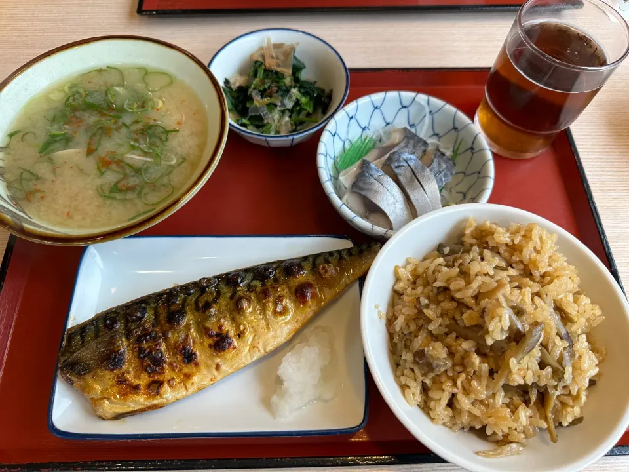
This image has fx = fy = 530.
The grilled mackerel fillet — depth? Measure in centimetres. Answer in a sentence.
The camera is separated from the grilled mackerel fillet by 29.4 cm.
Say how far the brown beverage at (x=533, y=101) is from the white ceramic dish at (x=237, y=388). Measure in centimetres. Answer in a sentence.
The 3D distance between the brown beverage at (x=533, y=101) and the white ceramic dish at (x=237, y=388) comes to 26.0 cm.
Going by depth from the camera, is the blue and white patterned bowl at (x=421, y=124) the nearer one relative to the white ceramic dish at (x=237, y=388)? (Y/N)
N.
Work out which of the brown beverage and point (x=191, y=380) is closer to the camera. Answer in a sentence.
Weighing the brown beverage against point (x=191, y=380) for camera distance, the nearer is point (x=191, y=380).
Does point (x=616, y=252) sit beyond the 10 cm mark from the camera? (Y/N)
Y.
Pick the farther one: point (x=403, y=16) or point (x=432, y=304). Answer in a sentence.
Between point (x=403, y=16) and point (x=432, y=304), the more distant from the lens is point (x=403, y=16).
